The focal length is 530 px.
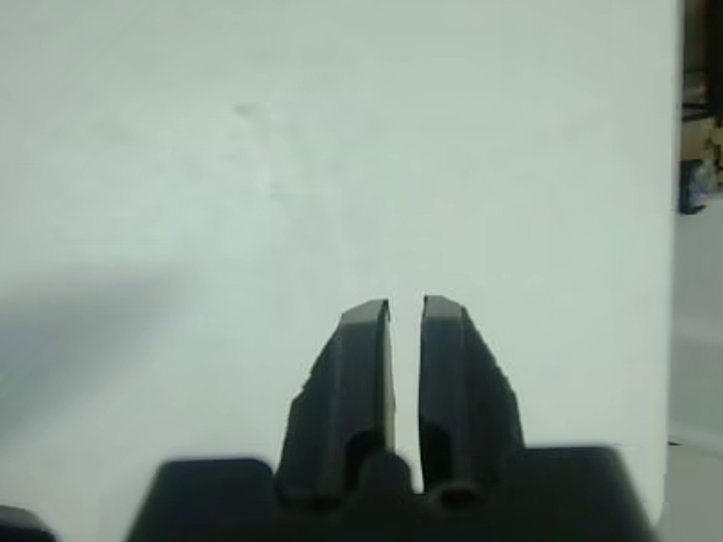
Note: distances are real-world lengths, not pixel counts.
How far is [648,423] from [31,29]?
55.8 centimetres

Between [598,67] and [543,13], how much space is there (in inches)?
2.94

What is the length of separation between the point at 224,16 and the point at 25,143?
6.3 centimetres

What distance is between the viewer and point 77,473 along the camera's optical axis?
0.135m

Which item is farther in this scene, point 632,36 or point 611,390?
point 611,390

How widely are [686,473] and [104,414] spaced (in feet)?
9.100

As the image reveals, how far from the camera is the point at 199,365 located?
0.156 meters

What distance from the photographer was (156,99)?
5.68 inches

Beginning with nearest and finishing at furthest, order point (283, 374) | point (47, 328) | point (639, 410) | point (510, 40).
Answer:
point (47, 328)
point (283, 374)
point (510, 40)
point (639, 410)

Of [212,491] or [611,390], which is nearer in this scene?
[212,491]

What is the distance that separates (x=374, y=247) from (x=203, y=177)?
0.235 ft

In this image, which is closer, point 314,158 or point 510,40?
point 314,158

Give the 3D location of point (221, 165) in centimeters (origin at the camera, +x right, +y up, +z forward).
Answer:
(-3.9, 2.9, 15.7)

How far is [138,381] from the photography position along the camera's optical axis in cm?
14.4

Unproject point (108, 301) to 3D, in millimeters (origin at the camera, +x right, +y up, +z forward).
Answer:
(-63, -8, 138)

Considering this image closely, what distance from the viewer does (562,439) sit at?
35.0 centimetres

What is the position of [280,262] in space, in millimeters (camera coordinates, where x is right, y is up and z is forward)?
(-26, 3, 173)

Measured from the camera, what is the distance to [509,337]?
283 millimetres

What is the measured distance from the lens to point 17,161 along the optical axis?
0.406ft

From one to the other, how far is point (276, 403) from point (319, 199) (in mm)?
70

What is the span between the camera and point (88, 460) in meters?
0.136

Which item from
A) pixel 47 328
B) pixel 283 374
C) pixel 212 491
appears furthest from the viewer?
pixel 283 374

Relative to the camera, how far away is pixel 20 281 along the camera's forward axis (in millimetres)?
125
